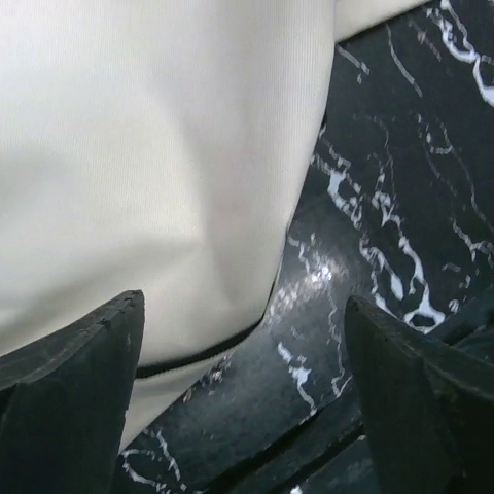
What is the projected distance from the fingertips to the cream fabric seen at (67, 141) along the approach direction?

6.5 cm ahead.

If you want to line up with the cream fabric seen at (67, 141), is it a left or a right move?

The answer is left.

